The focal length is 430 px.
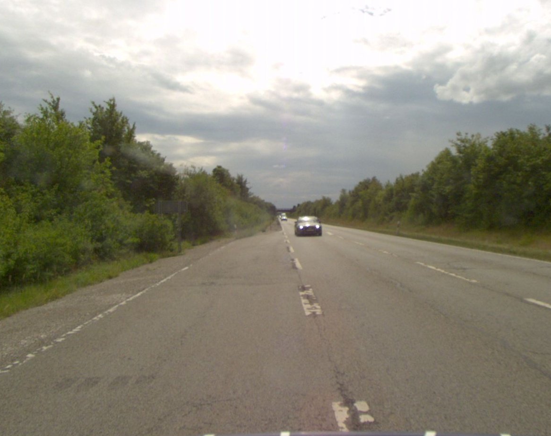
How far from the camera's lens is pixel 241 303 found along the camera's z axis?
832cm

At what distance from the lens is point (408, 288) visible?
31.3ft

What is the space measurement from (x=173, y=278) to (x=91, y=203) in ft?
28.9

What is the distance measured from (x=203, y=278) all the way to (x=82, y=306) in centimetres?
331

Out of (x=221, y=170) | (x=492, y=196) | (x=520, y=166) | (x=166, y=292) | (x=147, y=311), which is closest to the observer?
(x=147, y=311)

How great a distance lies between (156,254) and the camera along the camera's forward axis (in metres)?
20.9

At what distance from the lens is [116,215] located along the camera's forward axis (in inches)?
811

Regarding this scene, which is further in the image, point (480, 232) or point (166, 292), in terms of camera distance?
point (480, 232)

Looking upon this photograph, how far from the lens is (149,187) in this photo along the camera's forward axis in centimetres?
2797

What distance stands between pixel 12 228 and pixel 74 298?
4.04m

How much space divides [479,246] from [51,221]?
61.6 ft

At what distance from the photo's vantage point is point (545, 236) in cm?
1981

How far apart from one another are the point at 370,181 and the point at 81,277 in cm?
6417

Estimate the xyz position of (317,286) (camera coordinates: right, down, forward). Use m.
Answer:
(1.01, 1.60, 10.12)

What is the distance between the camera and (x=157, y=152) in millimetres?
28635

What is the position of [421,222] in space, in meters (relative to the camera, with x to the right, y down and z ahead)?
(12.53, 0.35, 36.60)

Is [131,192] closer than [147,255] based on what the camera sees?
No

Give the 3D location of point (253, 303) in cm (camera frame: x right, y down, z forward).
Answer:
(-43, 164, 832)

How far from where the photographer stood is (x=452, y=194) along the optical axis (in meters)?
30.5

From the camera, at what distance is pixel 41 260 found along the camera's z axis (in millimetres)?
11757

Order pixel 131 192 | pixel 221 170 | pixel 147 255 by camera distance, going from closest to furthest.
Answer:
pixel 147 255
pixel 131 192
pixel 221 170

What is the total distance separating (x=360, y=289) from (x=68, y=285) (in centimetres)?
787

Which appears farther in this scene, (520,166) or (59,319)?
(520,166)
